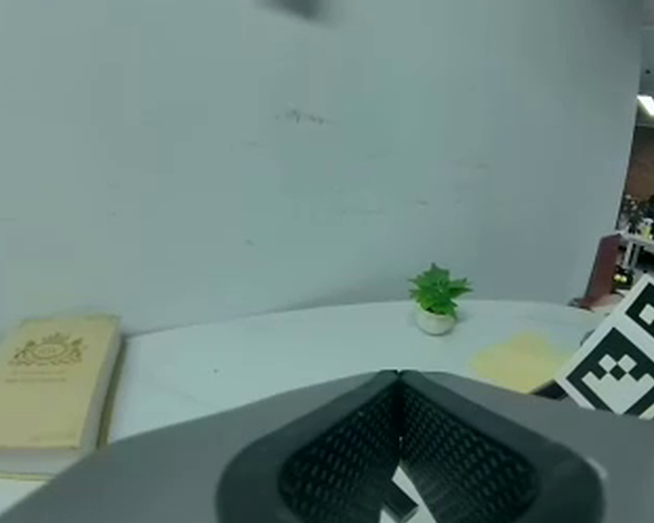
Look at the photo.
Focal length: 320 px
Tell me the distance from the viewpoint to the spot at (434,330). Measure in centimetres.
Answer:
47.7 centimetres
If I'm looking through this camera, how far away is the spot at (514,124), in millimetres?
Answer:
665 millimetres
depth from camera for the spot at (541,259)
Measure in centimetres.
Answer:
96.6 centimetres
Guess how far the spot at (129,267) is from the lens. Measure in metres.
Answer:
0.422 metres
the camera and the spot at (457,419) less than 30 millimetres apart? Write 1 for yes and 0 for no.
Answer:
0
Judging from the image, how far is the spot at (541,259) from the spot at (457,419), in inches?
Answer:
45.2 inches
